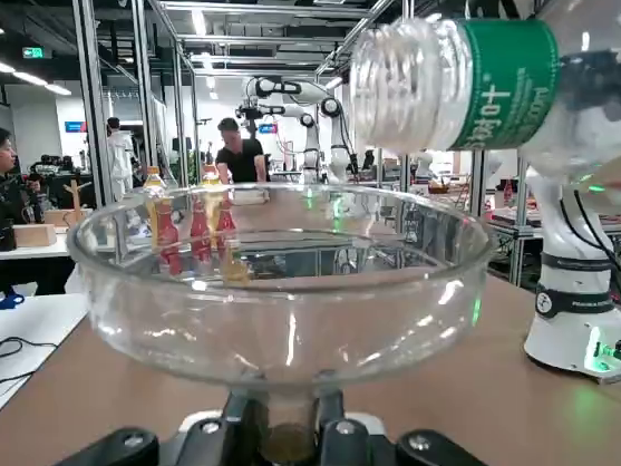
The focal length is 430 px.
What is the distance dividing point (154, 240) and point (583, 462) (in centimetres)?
62.1

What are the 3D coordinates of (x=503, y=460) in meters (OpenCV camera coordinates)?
(0.252, 0.298, 0.546)

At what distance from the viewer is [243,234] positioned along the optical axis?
0.703 feet

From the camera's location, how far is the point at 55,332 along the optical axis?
996 mm

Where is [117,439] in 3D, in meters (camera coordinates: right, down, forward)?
(-0.046, 0.049, 0.101)

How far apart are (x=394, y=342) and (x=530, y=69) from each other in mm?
144

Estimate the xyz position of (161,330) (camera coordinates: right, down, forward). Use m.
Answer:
(-0.035, 0.023, 0.101)

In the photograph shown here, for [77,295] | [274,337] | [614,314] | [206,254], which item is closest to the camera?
[274,337]

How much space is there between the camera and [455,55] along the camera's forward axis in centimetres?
18.7

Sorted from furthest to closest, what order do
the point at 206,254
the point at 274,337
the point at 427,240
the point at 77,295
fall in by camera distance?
1. the point at 77,295
2. the point at 206,254
3. the point at 427,240
4. the point at 274,337

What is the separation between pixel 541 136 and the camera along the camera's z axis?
0.647 feet

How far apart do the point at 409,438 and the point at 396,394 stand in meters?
0.658

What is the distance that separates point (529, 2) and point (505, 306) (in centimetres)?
100.6

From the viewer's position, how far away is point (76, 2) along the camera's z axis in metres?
1.201

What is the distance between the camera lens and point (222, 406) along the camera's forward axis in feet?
2.240

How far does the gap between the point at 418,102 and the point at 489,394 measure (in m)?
0.653

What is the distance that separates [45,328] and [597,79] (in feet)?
3.822

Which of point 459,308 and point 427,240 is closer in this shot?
point 459,308

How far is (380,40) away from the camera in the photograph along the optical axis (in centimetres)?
20.1

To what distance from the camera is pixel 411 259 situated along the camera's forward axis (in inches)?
7.44

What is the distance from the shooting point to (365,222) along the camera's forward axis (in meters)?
0.209

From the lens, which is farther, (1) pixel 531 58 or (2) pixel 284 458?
(1) pixel 531 58

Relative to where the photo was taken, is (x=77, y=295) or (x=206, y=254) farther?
(x=77, y=295)
